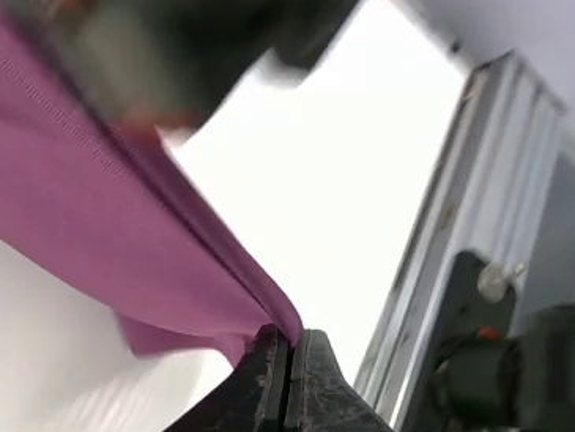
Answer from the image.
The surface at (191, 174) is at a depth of 14.2 in.
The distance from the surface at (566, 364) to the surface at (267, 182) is 8.1 in.
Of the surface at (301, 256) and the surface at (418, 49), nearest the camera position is the surface at (301, 256).
